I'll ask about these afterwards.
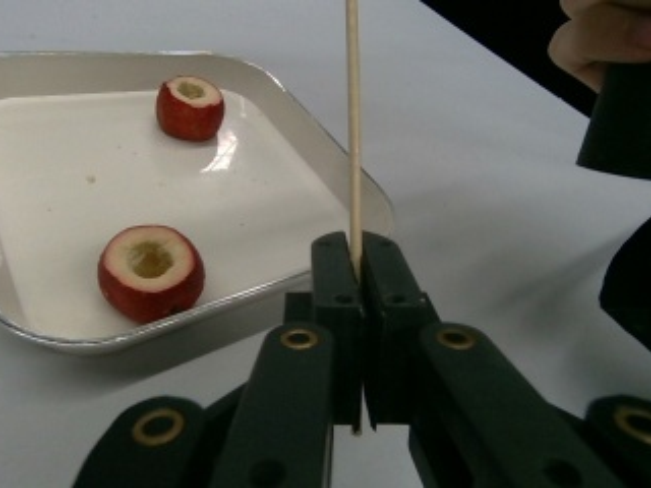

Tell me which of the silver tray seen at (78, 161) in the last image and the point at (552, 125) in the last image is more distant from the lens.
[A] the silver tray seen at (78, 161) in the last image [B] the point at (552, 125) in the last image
[B]
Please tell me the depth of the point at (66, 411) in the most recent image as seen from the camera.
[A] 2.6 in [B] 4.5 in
[B]
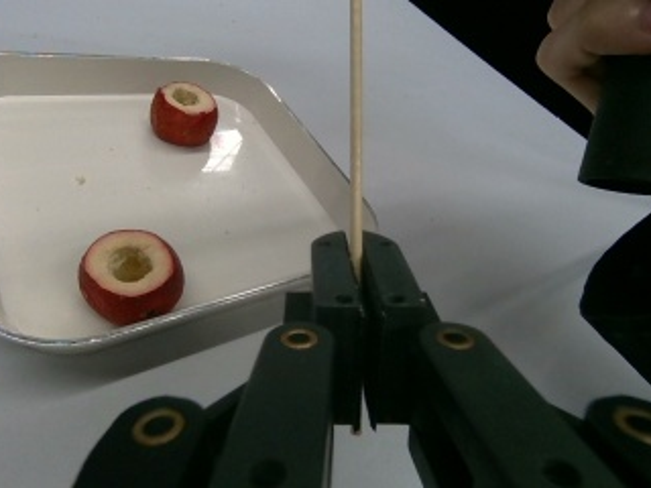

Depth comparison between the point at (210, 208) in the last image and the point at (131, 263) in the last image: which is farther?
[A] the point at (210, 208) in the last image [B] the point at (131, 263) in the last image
[A]
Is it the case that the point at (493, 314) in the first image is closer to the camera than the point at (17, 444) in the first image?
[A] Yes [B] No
[B]
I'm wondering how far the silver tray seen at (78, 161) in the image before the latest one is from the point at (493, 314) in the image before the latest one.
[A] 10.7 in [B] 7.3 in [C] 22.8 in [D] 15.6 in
[B]
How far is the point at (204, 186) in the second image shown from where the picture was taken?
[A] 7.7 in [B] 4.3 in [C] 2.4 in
[A]
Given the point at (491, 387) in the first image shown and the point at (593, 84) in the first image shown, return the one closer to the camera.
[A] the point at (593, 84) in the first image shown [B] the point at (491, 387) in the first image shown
[B]
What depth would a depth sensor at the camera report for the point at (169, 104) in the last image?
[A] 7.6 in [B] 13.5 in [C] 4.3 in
[A]
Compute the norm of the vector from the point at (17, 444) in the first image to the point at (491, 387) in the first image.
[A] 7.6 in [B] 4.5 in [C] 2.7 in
[B]
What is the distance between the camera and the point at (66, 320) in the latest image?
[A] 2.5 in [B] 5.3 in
[B]
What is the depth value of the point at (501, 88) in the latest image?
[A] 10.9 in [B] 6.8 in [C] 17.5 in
[C]
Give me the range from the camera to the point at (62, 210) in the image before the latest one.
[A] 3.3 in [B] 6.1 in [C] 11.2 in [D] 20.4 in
[B]
